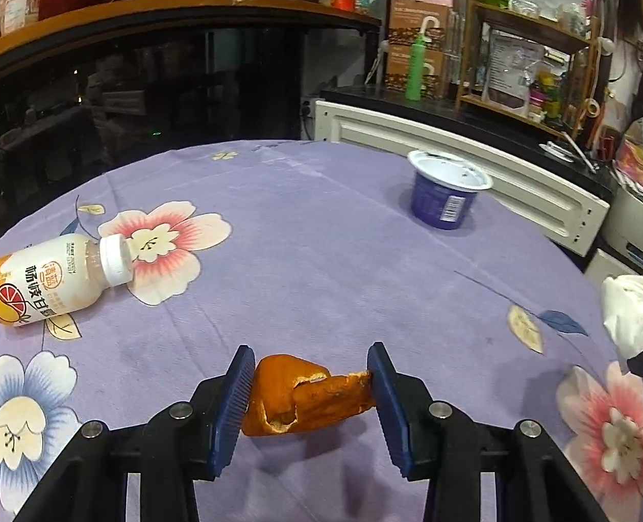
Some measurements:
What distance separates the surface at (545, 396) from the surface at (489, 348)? 2.3 inches or so.
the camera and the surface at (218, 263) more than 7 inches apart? yes
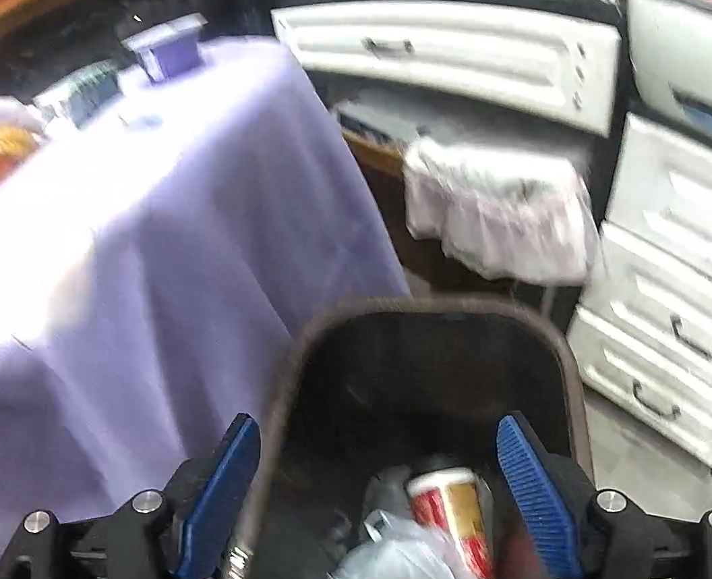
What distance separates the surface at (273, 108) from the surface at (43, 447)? 9.5 inches or so.
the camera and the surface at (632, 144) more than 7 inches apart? yes
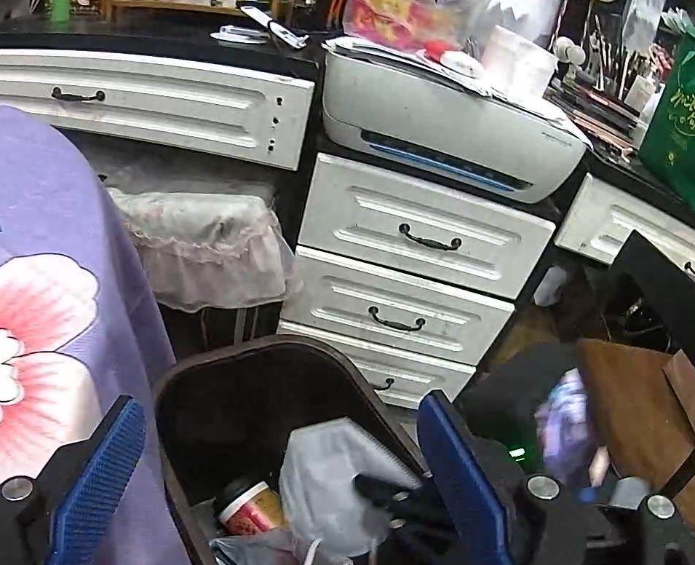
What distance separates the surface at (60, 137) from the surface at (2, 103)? 21.1 inches or so.
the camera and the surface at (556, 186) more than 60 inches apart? no
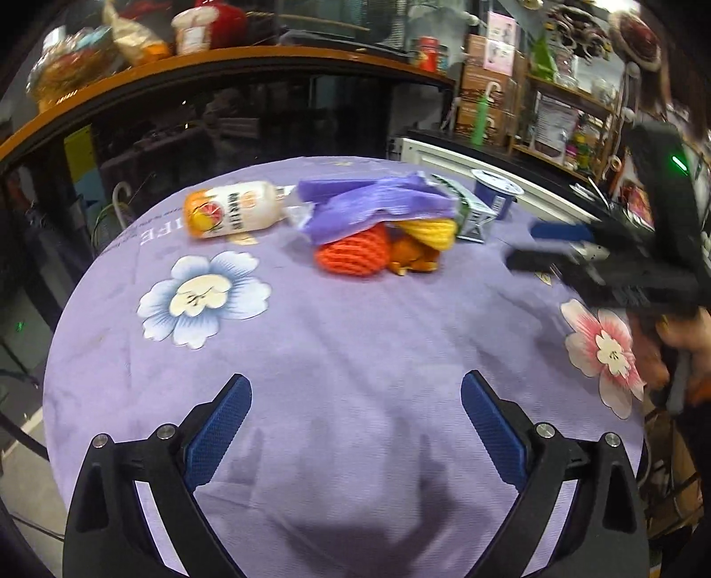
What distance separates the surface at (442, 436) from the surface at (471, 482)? 1.5 inches or so.
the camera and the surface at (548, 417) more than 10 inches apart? no
